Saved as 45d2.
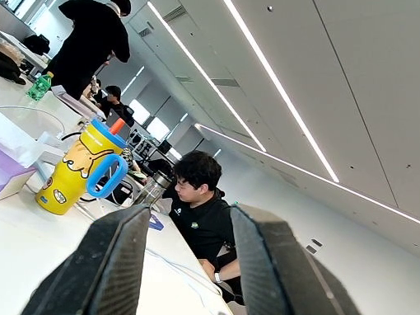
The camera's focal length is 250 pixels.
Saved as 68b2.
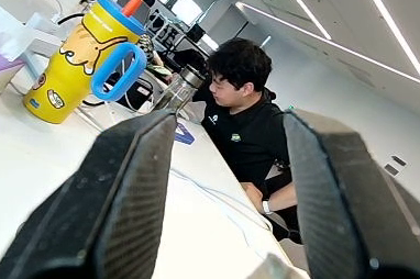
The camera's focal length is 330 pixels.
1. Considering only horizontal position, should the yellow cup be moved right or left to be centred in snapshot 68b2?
right
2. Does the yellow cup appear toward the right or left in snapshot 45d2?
left
